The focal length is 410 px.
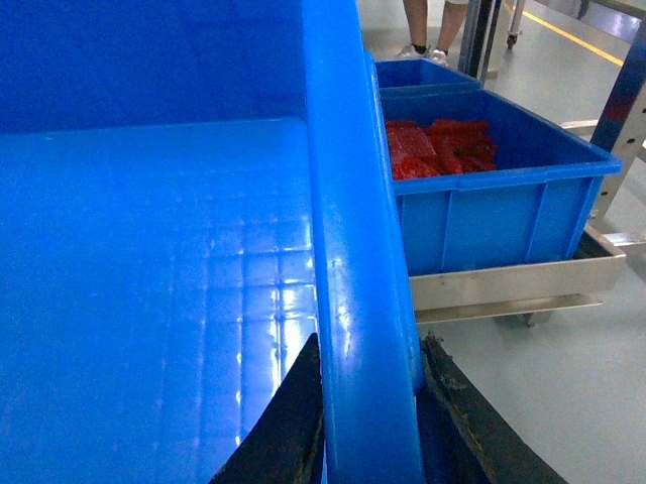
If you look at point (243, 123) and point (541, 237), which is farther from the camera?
point (541, 237)

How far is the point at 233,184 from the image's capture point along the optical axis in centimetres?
26.7

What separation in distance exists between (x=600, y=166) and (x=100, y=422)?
1.986 ft

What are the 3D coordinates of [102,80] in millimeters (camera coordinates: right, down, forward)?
(-149, -111, 261)

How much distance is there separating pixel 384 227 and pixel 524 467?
48mm

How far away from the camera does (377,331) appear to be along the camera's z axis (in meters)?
0.077

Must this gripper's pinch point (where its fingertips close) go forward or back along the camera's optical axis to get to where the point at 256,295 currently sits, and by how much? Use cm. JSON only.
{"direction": "forward", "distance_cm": 13.5}

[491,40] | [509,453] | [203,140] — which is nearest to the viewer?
[509,453]

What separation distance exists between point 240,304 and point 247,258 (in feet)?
0.095

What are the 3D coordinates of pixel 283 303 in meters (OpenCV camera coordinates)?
(-0.028, 0.031, 0.234)

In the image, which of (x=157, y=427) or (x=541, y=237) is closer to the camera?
(x=157, y=427)

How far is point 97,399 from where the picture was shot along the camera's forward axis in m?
0.213

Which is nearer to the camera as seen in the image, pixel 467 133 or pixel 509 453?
pixel 509 453

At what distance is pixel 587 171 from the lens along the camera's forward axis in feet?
1.728

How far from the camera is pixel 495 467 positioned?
0.061 meters

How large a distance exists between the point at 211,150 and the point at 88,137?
93mm

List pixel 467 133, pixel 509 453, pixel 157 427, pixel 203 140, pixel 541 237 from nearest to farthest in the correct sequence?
pixel 509 453 → pixel 157 427 → pixel 203 140 → pixel 541 237 → pixel 467 133

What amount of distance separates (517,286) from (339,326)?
0.641m

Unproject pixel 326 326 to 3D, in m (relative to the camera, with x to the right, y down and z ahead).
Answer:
(-0.001, 0.015, 0.077)

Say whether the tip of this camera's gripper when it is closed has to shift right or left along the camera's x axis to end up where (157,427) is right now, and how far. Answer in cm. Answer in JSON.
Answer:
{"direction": "left", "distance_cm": 9.7}

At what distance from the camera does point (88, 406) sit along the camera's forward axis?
212 millimetres

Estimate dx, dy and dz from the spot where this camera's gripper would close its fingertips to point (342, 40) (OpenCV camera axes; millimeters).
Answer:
(-6, -78, 5)

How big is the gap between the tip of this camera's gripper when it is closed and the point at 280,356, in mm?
129

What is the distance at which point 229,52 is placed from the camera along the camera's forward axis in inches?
9.57

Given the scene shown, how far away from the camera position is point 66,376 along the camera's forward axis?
8.64 inches

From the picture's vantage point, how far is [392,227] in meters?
0.084

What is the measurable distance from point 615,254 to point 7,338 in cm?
73.9
